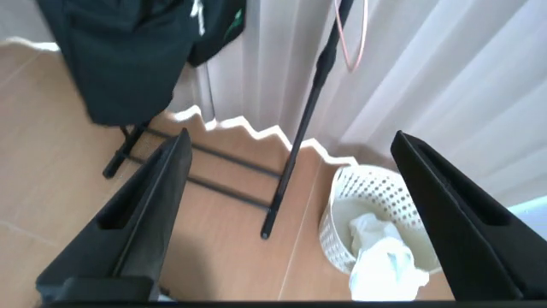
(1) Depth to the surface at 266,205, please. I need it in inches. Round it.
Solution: 47 in
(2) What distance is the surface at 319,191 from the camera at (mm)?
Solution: 1285 mm
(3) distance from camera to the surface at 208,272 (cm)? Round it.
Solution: 106 cm
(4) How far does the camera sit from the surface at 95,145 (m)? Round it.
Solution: 1.22 m
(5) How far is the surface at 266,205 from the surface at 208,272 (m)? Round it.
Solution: 0.35 m
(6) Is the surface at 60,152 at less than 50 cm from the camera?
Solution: no
